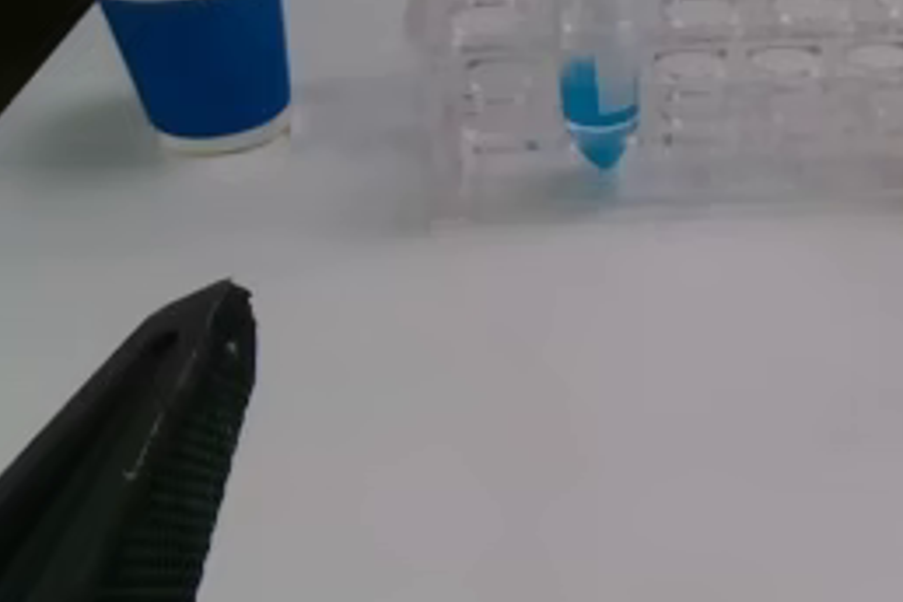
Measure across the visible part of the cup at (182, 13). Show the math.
Physical size ≈ 6.5 cm
Edges: (107, 19), (281, 6)
Apparent size = sqrt((281 - 107)^2 + (19 - 6)^2) = 174 px
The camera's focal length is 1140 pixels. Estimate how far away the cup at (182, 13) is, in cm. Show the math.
Depth = focal length * physical size / apparent size = 1140 * 6.5 / 174 = 42.6 cm
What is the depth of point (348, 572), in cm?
30.0
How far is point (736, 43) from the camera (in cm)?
38.9
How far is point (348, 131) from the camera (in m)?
0.476
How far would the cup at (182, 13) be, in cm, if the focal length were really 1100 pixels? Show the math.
Depth = focal length * physical size / apparent size = 1100 * 6.5 / 174 = 41.1 cm
